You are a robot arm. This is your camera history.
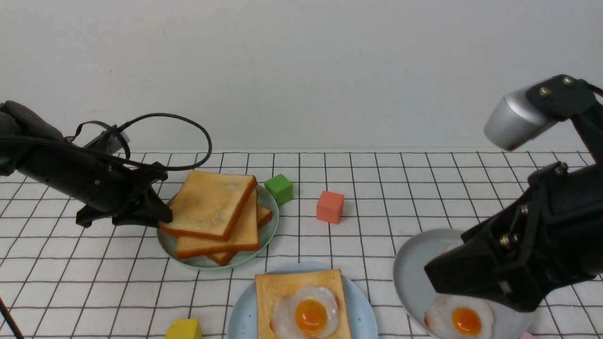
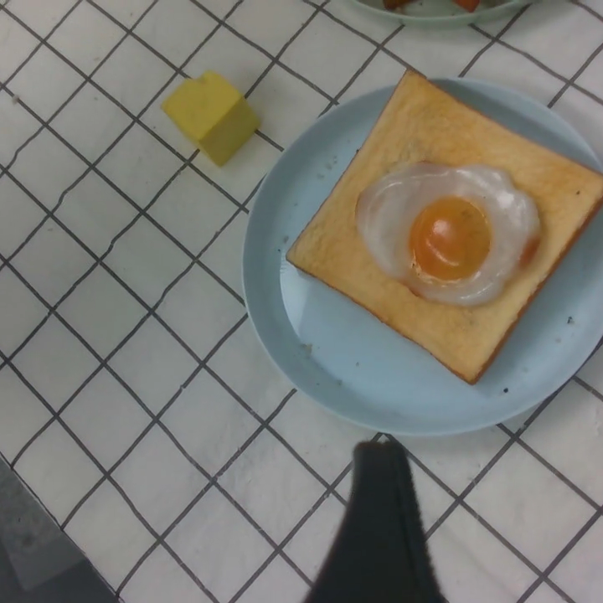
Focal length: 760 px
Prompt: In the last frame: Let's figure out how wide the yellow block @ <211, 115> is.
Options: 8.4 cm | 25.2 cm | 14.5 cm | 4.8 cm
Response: 4.8 cm

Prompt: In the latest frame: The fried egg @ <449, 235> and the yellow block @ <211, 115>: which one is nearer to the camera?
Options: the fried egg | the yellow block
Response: the fried egg

